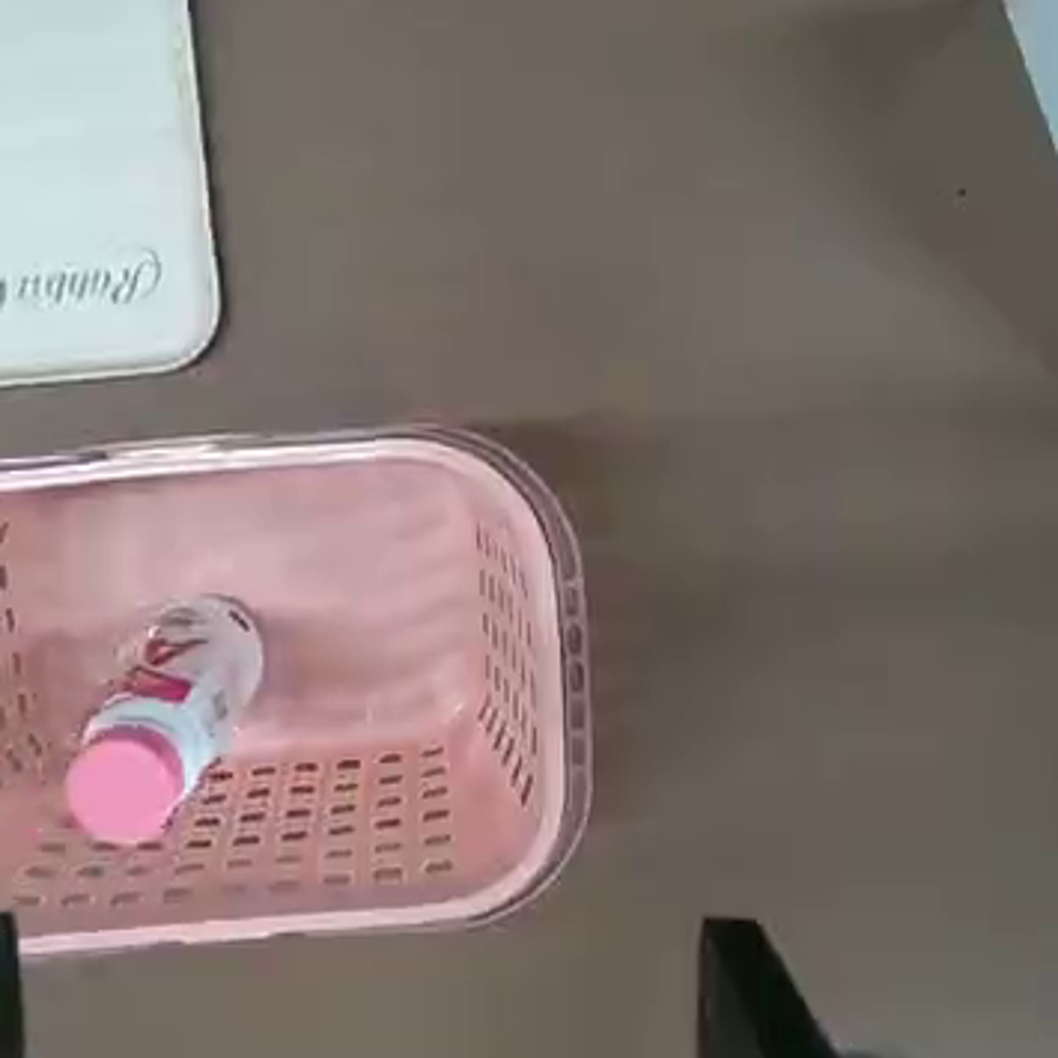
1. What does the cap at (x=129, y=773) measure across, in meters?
Close to 0.039 m.
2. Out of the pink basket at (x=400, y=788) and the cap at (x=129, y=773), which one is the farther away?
I'd go with the pink basket.
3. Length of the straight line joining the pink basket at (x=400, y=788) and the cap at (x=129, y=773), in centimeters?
Approximately 18.1 cm.
